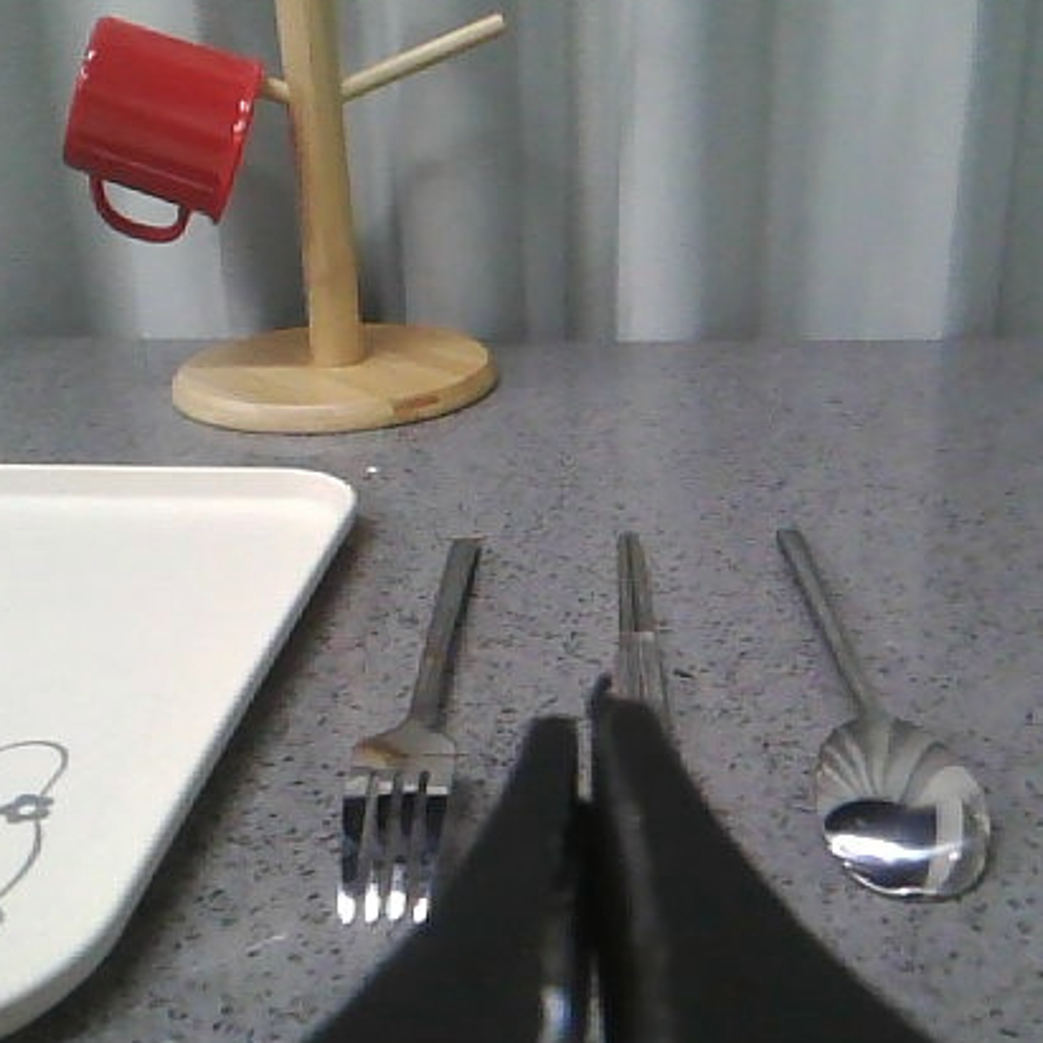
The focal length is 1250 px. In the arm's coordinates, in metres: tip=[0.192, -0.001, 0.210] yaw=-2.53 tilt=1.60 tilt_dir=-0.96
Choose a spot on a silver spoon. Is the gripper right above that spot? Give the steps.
Silver spoon: at (902, 813)
Where the gripper would land: below the picture
Offset right in the picture: about 0.065 m
Offset up in the picture: about 0.131 m
Picture right, in the arm's axes = (cos(yaw), sin(yaw)) = (cos(-2.53), sin(-2.53)) = (-0.819, -0.574)
Picture up, in the arm's axes = (-sin(yaw), cos(yaw)) = (0.574, -0.819)
Move = offset right * picture right + offset up * picture up = 0.065 * (-0.819, -0.574) + 0.131 * (0.574, -0.819) = (0.022, -0.145) m
Target = tip + move = (0.192, -0.001) + (0.022, -0.145) = (0.214, -0.146) m
Length of the move = sqrt(0.022^2 + (-0.145)^2) = 0.147 m
Lined up (within 0.02 m)? 0.147 >= 0.02, so no
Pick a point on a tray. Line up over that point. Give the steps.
Tray: at (16, 653)
Where the gripper would land: below the picture
Offset right in the picture: about -0.162 m
Offset up in the picture: about 0.215 m
Picture right, in the arm's axes = (cos(yaw), sin(yaw)) = (cos(-2.53), sin(-2.53)) = (-0.819, -0.574)
Picture up, in the arm's axes = (-sin(yaw), cos(yaw)) = (0.574, -0.819)
Move = offset right * picture right + offset up * picture up = -0.162 * (-0.819, -0.574) + 0.215 * (0.574, -0.819) = (0.256, -0.083) m
Target = tip + move = (0.192, -0.001) + (0.256, -0.083) = (0.448, -0.084) m
Length of the move = sqrt(0.256^2 + (-0.083)^2) = 0.269 m
Already lined up (within 0.02 m)? 0.269 >= 0.02, so no
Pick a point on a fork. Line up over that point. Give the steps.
Fork: at (402, 770)
Where the gripper would land: below the picture
Offset right in the picture: about -0.043 m
Offset up in the picture: about 0.136 m
Picture right, in the arm's axes = (cos(yaw), sin(yaw)) = (cos(-2.53), sin(-2.53)) = (-0.819, -0.574)
Picture up, in the arm's axes = (-sin(yaw), cos(yaw)) = (0.574, -0.819)
Move = offset right * picture right + offset up * picture up = -0.043 * (-0.819, -0.574) + 0.136 * (0.574, -0.819) = (0.113, -0.087) m
Target = tip + move = (0.192, -0.001) + (0.113, -0.087) = (0.305, -0.088) m
Length of the move = sqrt(0.113^2 + (-0.087)^2) = 0.143 m
Already lined up (within 0.02 m)? 0.143 >= 0.02, so no
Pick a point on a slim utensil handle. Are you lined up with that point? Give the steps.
Slim utensil handle: at (463, 554)
Where the gripper would land: below the picture
Offset right in the picture: about -0.043 m
Offset up in the picture: about 0.279 m
Picture right, in the arm's axes = (cos(yaw), sin(yaw)) = (cos(-2.53), sin(-2.53)) = (-0.819, -0.574)
Picture up, in the arm's axes = (-sin(yaw), cos(yaw)) = (0.574, -0.819)
Move = offset right * picture right + offset up * picture up = -0.043 * (-0.819, -0.574) + 0.279 * (0.574, -0.819) = (0.195, -0.204) m
Target = tip + move = (0.192, -0.001) + (0.195, -0.204) = (0.387, -0.205) m
Length of the move = sqrt(0.195^2 + (-0.204)^2) = 0.282 m
Lined up (within 0.02 m)? 0.282 >= 0.02, so no
